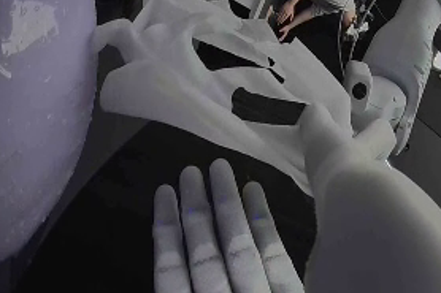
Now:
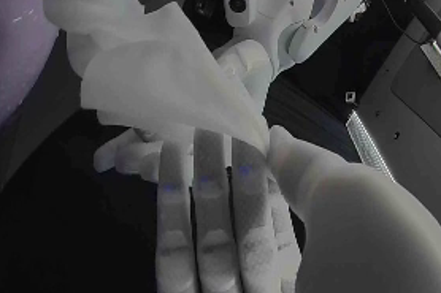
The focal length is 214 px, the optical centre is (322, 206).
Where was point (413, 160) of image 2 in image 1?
[425, 173]
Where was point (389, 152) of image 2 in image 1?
[401, 166]
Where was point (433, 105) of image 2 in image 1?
out of view
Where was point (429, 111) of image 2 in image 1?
[438, 122]
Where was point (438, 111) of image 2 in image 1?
out of view
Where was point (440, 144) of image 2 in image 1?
out of view
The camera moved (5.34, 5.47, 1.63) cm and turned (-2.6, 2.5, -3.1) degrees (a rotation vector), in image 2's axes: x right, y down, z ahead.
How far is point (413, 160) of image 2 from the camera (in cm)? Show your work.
In image 1: (425, 173)
Lens distortion: too large to triangulate
Estimated depth ~ 179.5 cm
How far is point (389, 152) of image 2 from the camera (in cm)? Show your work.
In image 1: (401, 166)
Lens distortion: too large to triangulate
Estimated depth ~ 208.3 cm
